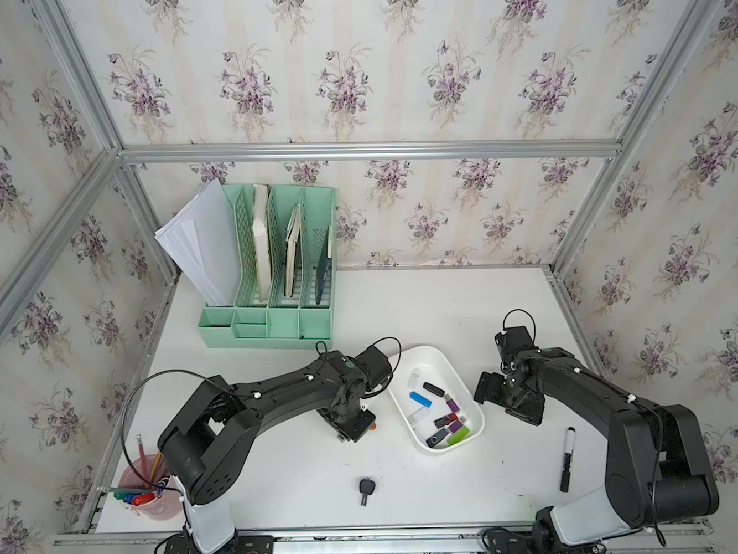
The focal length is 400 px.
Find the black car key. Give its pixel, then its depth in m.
(366, 486), 0.795 m
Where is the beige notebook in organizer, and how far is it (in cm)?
(292, 260), 104.3 cm
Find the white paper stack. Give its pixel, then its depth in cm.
(201, 237), 96.5 cm
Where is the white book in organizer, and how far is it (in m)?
(260, 227), 0.941 m
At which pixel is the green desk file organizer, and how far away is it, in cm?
(286, 233), 100.8 cm
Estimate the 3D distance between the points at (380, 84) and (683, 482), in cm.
86.9
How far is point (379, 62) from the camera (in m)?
0.85
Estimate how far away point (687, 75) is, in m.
0.81
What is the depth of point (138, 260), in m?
1.09
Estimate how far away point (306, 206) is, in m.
1.08
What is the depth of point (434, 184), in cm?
108.1
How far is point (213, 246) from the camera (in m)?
0.98
